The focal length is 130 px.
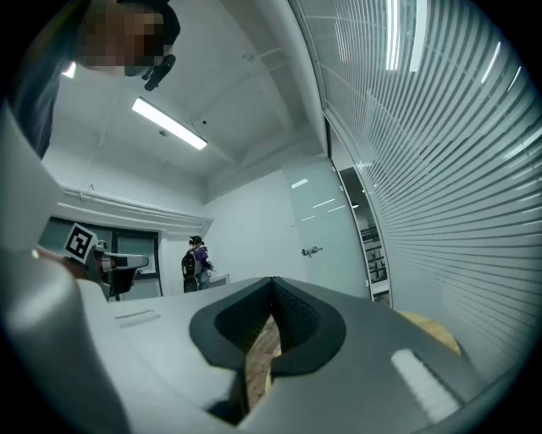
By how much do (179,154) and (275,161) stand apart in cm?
213.1

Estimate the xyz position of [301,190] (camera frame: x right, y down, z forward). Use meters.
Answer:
(0.366, -0.310, 1.574)

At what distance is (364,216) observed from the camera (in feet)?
7.353

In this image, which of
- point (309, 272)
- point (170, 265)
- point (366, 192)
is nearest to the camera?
point (366, 192)

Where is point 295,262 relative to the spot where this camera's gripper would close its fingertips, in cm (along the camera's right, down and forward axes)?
(37.6, 70.8, 185.2)

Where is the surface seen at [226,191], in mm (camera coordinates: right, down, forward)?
(-1085, -545, 2928)

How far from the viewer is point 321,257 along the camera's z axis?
136.9 cm

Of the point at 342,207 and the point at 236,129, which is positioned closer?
the point at 342,207

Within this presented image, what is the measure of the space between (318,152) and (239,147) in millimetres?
1742

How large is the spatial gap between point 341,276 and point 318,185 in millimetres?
1212

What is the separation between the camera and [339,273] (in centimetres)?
135.6

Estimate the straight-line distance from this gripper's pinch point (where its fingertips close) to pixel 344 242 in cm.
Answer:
168.9

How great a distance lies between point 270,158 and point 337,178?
1.457 metres

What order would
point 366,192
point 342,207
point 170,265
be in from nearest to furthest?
point 366,192 → point 342,207 → point 170,265

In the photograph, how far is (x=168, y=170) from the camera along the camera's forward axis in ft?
7.769

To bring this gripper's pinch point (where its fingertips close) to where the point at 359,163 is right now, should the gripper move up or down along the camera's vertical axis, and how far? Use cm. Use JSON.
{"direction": "up", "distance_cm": 45.6}

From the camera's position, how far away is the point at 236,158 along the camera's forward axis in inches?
110.32

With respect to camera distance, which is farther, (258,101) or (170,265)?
(170,265)

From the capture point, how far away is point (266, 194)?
7.807ft

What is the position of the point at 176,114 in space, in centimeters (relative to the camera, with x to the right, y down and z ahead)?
(-151.0, -158.2, 142.6)

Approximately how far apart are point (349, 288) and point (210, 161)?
361.4 cm

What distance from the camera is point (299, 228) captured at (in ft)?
4.670

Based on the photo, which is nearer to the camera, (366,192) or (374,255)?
(366,192)

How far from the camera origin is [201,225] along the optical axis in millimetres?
3033

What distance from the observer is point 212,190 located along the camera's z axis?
3183 mm

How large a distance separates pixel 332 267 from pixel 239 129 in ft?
9.269

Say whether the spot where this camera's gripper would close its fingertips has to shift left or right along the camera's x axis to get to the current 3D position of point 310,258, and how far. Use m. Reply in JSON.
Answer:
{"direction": "right", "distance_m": 0.429}
